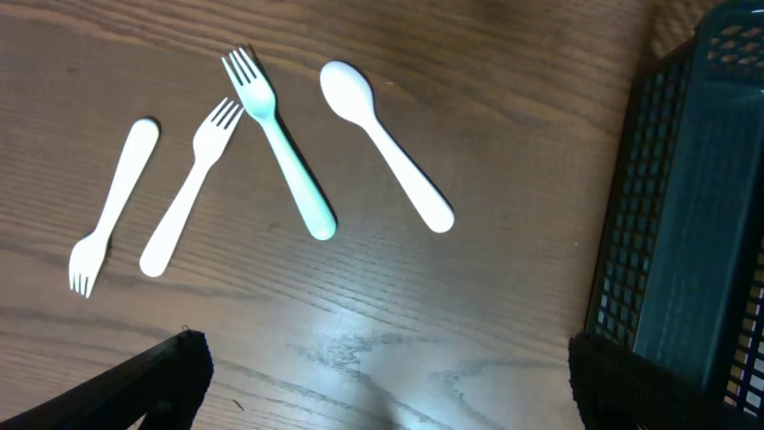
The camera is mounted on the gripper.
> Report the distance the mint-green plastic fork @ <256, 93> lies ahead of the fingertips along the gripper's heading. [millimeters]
245 mm
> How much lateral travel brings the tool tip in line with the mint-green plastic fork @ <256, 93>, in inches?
4.0 in left
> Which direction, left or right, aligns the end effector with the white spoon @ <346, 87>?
Left
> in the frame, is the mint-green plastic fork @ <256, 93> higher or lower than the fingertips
Higher
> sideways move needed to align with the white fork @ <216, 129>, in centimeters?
13.4 cm left
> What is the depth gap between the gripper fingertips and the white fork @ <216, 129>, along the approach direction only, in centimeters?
23.6 cm
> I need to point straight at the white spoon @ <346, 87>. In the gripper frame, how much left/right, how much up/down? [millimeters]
30 mm left, 28 mm up
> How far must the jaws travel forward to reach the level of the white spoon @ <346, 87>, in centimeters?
24.4 cm
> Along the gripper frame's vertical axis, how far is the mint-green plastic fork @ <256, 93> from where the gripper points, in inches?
0.9 in up
